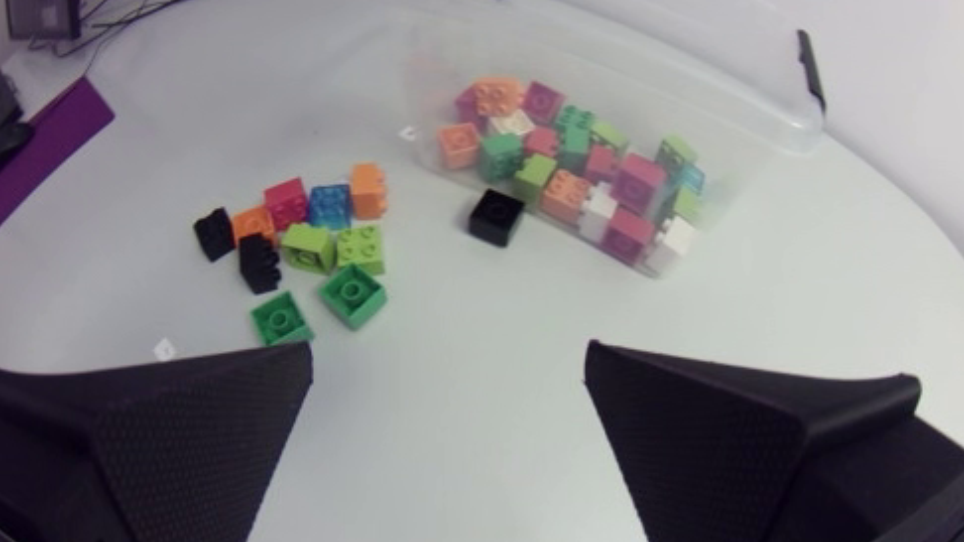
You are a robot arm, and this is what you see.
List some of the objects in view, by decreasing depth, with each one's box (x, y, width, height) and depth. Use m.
orange toy brick: [438, 123, 42, 46], 0.340 m
orange toy brick: [349, 163, 38, 57], 0.334 m
black toy brick: [468, 189, 56, 59], 0.327 m
pink toy brick: [264, 177, 43, 55], 0.326 m
orange toy brick: [232, 204, 44, 40], 0.326 m
lime green toy brick: [478, 133, 46, 50], 0.326 m
black toy brick: [194, 208, 40, 54], 0.318 m
orange toy brick: [540, 169, 51, 55], 0.317 m
lime green toy brick: [514, 155, 43, 51], 0.315 m
lime green toy brick: [337, 226, 48, 50], 0.312 m
pink toy brick: [601, 208, 54, 58], 0.303 m
green toy brick: [319, 264, 68, 66], 0.299 m
lime green toy brick: [282, 222, 53, 52], 0.297 m
pink toy brick: [524, 127, 35, 32], 0.287 m
green toy brick: [252, 292, 61, 53], 0.283 m
orange toy brick: [472, 77, 52, 40], 0.282 m
pink toy brick: [613, 153, 53, 61], 0.263 m

